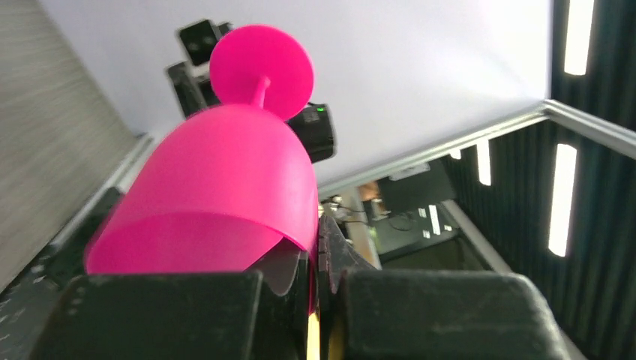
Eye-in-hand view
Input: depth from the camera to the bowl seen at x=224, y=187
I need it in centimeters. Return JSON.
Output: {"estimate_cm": 10.2}
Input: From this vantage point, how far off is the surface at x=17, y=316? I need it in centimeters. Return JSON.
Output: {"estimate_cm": 33.5}
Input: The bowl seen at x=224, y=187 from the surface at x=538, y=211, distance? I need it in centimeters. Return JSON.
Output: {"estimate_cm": 333.0}
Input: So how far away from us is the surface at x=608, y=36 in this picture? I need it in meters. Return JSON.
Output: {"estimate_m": 1.730}
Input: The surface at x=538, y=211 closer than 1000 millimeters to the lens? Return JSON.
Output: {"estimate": false}
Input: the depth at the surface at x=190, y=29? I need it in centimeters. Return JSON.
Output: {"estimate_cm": 34.5}
